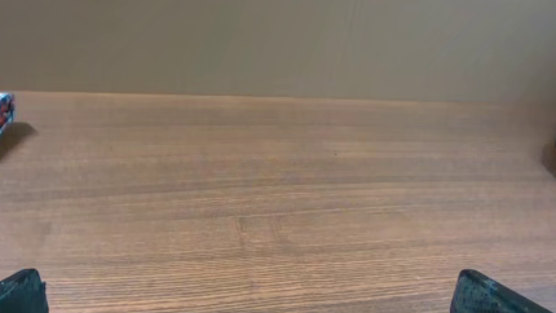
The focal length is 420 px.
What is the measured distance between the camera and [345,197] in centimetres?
44.6

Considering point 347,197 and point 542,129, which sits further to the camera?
point 542,129

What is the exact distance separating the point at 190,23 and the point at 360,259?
1.247 feet

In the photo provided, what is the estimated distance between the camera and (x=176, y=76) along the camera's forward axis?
0.594 m

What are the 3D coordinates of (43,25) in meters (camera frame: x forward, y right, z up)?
(0.516, -0.303, 0.170)

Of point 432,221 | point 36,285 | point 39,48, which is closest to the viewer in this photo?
point 36,285

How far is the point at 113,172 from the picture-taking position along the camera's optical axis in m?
0.423

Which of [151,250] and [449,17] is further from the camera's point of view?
[449,17]

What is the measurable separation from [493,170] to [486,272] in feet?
0.667

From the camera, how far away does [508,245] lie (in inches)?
16.32

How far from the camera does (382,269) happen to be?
362mm

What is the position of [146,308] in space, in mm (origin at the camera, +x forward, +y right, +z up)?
(294, -93, -107)

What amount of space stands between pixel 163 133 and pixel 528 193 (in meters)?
0.435

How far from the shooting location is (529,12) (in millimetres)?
667

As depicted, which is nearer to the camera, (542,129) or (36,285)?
(36,285)

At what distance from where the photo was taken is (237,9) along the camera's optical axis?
563mm

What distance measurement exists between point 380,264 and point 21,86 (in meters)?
0.513

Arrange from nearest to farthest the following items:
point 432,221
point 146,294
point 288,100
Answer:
point 146,294, point 432,221, point 288,100

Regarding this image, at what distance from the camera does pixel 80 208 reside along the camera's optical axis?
37.1 cm

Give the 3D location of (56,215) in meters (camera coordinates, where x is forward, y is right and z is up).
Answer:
(0.358, -0.195, -0.052)

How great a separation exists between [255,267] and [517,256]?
24.6cm

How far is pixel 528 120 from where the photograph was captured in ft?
2.297

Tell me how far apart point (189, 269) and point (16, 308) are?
10.08 inches
